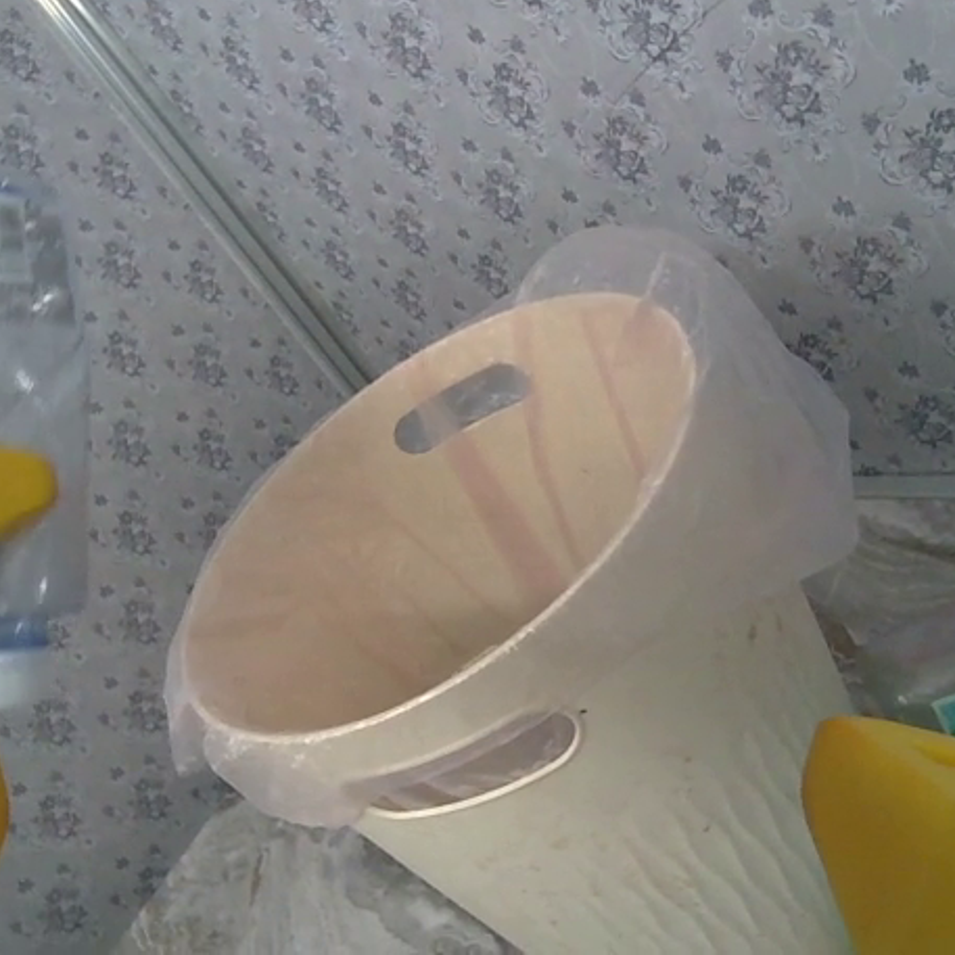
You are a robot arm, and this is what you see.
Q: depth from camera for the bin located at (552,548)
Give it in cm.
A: Depth: 52.1 centimeters.
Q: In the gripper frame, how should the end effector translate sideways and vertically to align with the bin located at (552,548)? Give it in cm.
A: It's 10.0 centimeters to the right and 20.4 centimeters down in the gripper's frame.
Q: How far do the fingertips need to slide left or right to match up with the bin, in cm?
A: Roughly 10.0 centimeters to the right for the bin.
